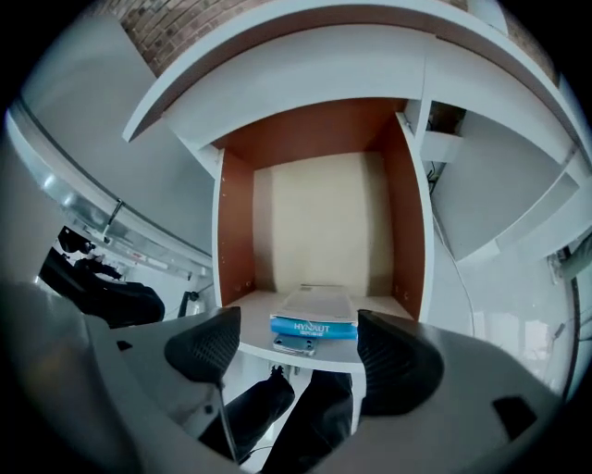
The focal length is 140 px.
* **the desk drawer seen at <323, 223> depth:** 10.1 in
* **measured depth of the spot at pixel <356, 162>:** 9.5 in
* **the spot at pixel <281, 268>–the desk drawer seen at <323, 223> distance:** 4.8 in
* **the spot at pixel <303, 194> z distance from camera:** 10.5 in
